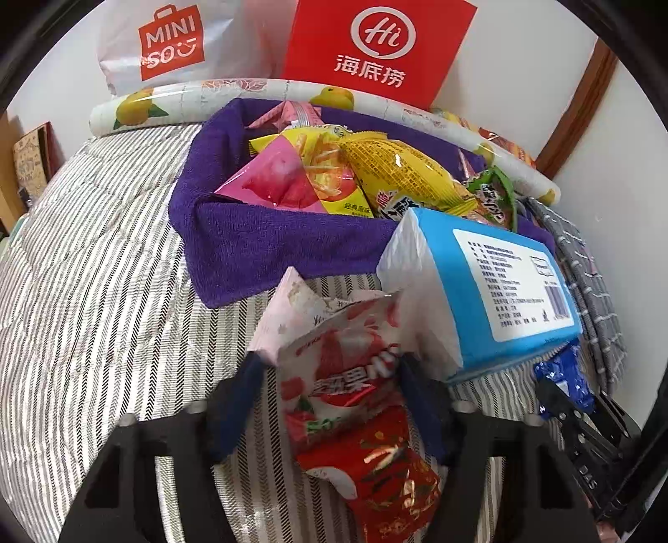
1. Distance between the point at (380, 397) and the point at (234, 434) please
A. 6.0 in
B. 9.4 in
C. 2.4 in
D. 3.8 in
C.
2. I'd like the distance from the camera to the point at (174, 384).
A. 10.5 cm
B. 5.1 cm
A.
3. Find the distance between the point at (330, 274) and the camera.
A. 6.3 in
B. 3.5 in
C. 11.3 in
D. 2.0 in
A.
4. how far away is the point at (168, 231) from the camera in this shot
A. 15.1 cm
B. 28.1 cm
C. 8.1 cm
A.
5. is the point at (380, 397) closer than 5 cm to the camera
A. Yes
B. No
B.
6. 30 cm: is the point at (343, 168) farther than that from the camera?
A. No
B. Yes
A.
